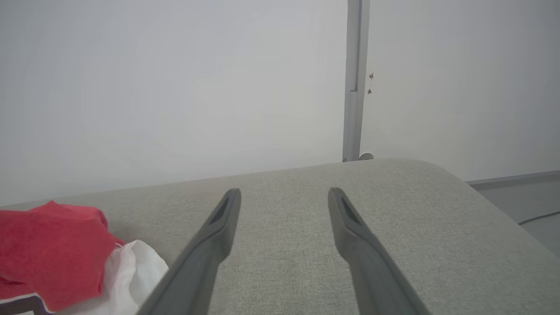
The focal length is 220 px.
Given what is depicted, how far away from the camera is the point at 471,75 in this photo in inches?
22.33

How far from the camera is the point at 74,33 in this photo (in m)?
0.43

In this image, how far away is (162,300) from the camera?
0.181 feet

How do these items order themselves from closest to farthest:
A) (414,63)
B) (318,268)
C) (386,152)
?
(318,268) < (414,63) < (386,152)

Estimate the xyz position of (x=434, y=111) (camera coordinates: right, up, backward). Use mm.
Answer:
(439, 129, -604)

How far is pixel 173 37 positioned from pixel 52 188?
534 millimetres

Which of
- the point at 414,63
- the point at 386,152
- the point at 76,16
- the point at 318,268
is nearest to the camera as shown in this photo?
the point at 318,268

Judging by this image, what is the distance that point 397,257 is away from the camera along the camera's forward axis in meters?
0.23

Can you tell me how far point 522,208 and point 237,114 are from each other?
1037 mm

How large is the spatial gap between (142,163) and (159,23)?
33.9 centimetres

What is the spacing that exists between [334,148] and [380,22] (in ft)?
1.05

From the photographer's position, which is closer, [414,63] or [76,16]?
[76,16]

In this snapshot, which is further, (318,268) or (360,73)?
(360,73)

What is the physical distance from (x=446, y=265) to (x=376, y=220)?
0.09 meters

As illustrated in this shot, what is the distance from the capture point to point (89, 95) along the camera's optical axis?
0.48 m

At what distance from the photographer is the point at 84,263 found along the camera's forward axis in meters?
0.18

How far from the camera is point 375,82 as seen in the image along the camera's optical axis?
21.93 inches

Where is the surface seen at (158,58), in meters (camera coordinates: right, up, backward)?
(-0.263, 0.214, -0.466)

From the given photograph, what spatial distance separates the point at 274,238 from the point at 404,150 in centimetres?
55.8

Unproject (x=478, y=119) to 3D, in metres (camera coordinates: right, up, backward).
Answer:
(0.594, 0.111, -0.627)

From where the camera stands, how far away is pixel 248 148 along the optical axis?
57.6 cm

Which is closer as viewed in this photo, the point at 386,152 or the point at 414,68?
the point at 414,68

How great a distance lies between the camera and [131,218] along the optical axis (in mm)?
332
